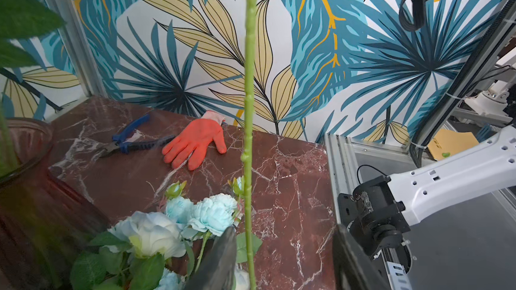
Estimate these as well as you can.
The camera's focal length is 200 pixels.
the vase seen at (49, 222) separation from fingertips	31 centimeters
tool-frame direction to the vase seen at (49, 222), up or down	down
